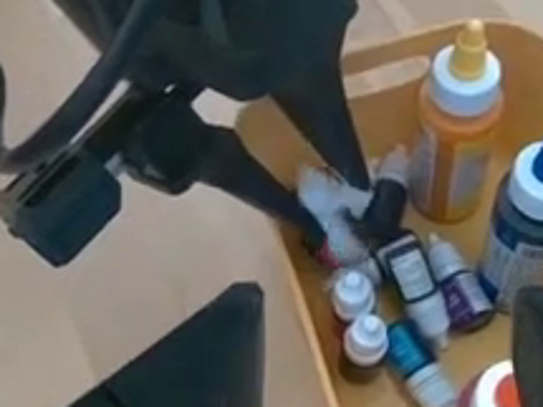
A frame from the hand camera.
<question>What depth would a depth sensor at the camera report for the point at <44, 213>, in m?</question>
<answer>0.249</answer>
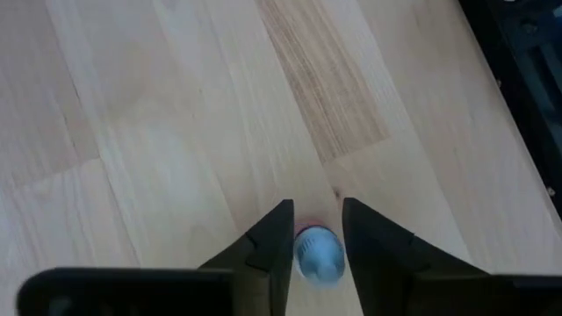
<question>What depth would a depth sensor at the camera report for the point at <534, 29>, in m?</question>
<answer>0.128</answer>
